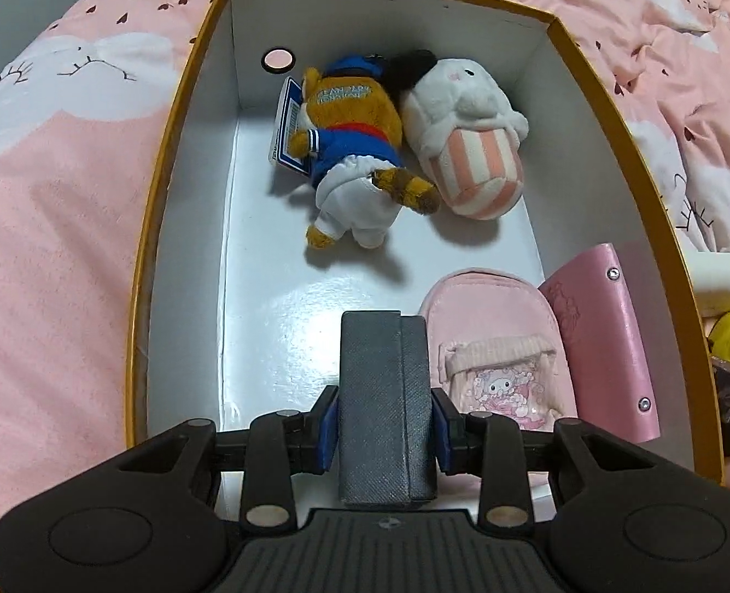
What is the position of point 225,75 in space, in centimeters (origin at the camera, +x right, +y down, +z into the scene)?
(-8.6, -13.2, 20.9)

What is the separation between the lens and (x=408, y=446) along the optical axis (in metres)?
0.125

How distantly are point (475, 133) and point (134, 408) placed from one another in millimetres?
218

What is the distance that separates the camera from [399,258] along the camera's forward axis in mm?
250

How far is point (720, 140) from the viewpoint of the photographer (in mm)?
251

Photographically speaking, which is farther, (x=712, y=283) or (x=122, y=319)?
(x=712, y=283)

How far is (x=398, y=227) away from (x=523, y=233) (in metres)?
0.090

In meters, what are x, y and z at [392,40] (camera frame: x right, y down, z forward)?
(0.016, -0.168, 0.229)

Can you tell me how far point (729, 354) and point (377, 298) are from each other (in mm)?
303

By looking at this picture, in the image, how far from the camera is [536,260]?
0.263m

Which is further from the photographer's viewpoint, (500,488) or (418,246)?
(418,246)

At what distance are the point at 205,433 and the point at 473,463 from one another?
0.222 feet

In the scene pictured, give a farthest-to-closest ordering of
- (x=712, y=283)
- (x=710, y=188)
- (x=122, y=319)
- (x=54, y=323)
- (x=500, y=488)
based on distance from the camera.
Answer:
(x=710, y=188) > (x=712, y=283) > (x=122, y=319) > (x=54, y=323) > (x=500, y=488)

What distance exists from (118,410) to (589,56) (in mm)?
403

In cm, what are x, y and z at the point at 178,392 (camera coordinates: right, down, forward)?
(-6.9, 3.5, 13.7)

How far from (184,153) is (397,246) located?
144 millimetres

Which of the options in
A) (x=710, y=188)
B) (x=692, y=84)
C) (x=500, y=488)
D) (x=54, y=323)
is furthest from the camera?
(x=692, y=84)

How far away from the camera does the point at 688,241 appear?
0.275 metres

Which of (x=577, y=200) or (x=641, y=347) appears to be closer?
(x=641, y=347)

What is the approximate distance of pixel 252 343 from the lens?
0.219m

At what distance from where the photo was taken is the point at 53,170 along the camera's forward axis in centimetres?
14.0

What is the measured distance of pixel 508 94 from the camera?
0.270 meters

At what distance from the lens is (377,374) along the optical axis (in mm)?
138
